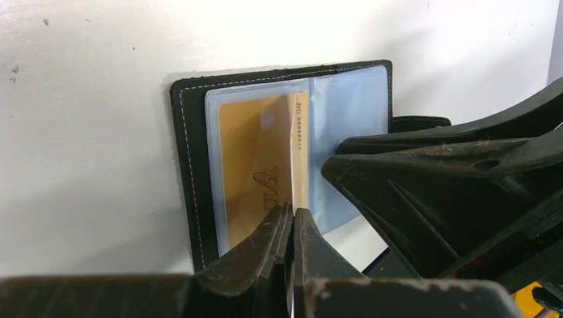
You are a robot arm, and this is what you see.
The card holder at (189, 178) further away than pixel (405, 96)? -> No.
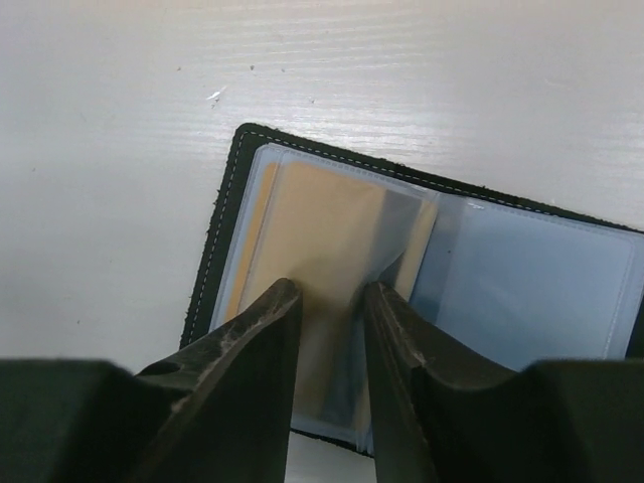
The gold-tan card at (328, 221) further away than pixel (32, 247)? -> No.
